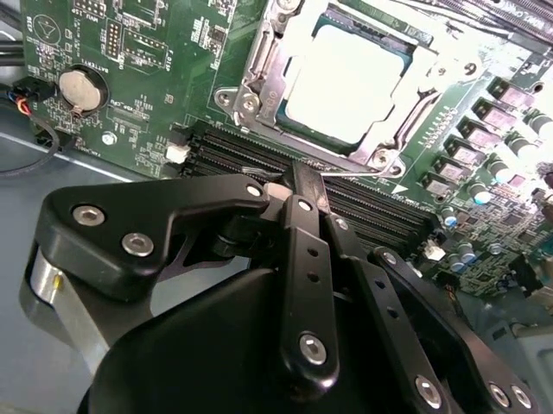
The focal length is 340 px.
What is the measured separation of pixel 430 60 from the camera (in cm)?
14.2

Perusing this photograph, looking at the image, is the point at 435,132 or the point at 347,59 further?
the point at 435,132

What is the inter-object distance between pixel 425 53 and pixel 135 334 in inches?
5.71

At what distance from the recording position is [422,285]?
114 millimetres

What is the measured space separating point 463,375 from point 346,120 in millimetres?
111

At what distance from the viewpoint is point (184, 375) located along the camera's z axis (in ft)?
0.192

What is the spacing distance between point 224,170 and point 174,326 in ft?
0.422

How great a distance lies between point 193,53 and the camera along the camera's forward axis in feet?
0.507

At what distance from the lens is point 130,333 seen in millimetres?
63

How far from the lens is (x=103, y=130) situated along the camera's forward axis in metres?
0.184

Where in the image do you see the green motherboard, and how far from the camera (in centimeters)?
[147,53], 15.7 centimeters

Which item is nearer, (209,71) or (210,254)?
(210,254)

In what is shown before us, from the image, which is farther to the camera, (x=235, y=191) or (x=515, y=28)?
(x=515, y=28)

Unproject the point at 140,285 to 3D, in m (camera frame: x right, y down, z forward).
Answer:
(-0.028, 0.017, 0.072)

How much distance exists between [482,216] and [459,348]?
4.90 inches

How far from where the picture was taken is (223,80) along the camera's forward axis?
0.528 ft

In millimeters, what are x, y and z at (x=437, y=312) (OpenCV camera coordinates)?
(49, 33, 102)

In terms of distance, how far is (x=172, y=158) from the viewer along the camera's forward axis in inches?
6.62
